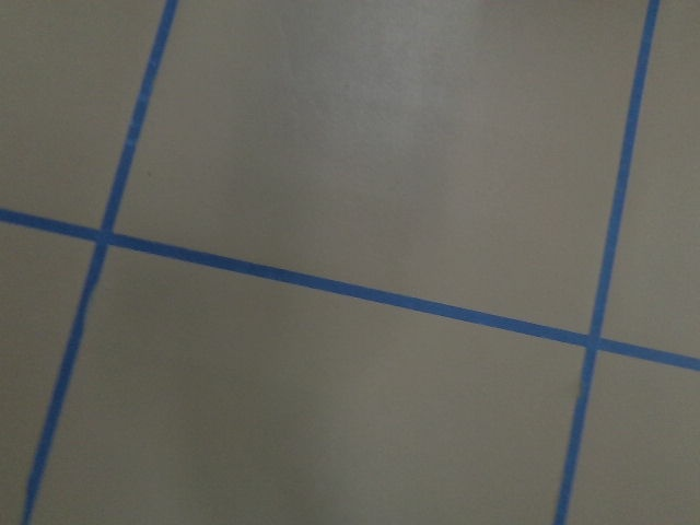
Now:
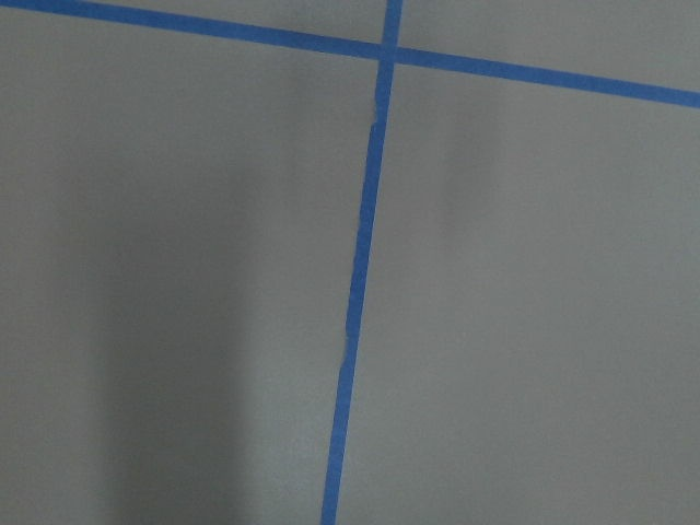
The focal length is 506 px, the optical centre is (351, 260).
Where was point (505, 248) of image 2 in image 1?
[680, 501]
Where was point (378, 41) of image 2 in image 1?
[587, 329]
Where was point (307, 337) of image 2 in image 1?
out of view
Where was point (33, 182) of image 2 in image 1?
[313, 424]
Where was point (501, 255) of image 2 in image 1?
[676, 507]
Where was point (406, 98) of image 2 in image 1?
[606, 375]
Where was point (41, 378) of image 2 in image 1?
out of view
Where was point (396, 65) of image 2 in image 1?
[598, 351]
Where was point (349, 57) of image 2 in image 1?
[564, 340]
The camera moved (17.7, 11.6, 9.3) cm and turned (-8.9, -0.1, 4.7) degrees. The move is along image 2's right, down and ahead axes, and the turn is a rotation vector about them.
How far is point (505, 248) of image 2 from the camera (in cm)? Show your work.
In image 1: (680, 501)
Lens distortion: small
Corrected for the turn = (680, 501) rotated by (8.9, 0.1, -4.7) degrees = (678, 385)
Shift in x = 678 - 505 = 173 px
Pixels from centre = 678 - 351 = 327 px
Depth = (focal length · move right - pixels from centre · move ahead) / shift = (506 · 17.7 - 327 · 9.3) / 173 = (8956.2 - 3041.1) / 173 = 5915.1 / 173 = 34.2 cm
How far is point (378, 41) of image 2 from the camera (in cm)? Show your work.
In image 1: (587, 329)
Lens distortion: small
Corrected for the turn = (587, 329) rotated by (8.9, 0.1, -4.7) degrees = (588, 231)
Shift in x = 588 - 378 = 210 px
Pixels from centre = 588 - 351 = 237 px
Depth = (focal length · move right - pixels from centre · move ahead) / shift = (506 · 17.7 - 237 · 9.3) / 210 = (8956.2 - 2204.1) / 210 = 6752.1 / 210 = 32.2 cm
